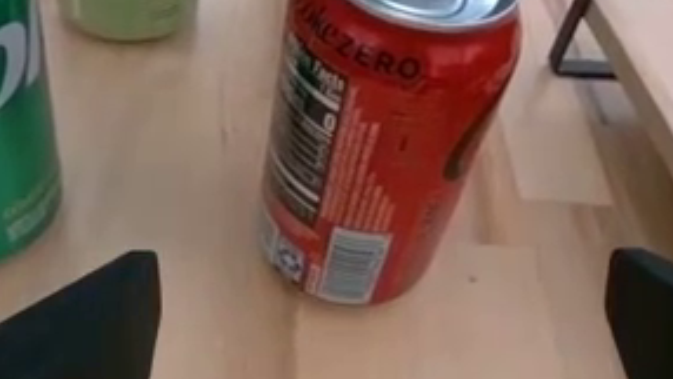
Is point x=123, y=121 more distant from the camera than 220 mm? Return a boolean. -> True
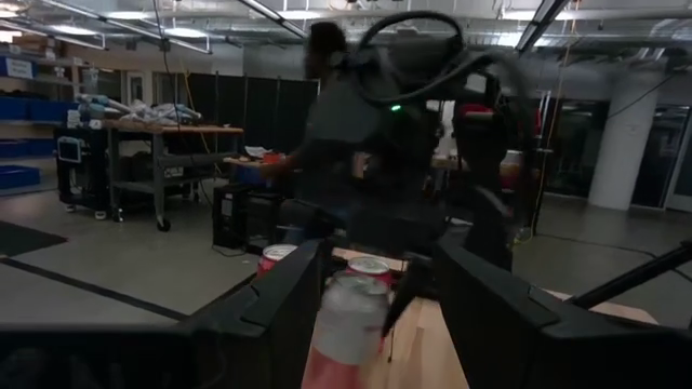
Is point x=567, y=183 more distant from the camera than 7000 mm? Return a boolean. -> False
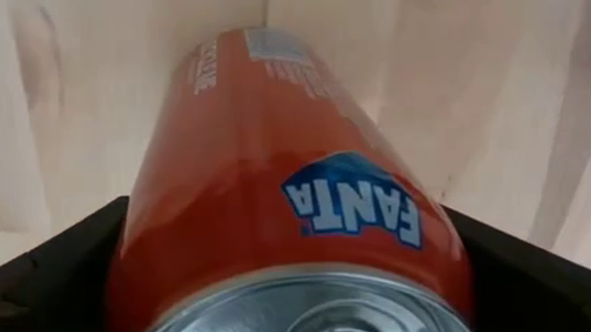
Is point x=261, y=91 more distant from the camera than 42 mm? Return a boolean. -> True
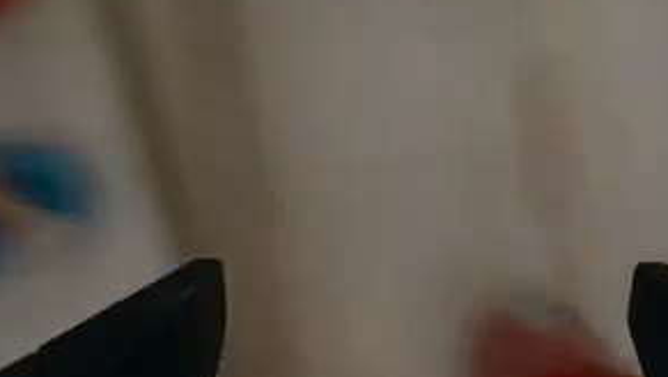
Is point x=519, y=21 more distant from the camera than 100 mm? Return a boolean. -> True
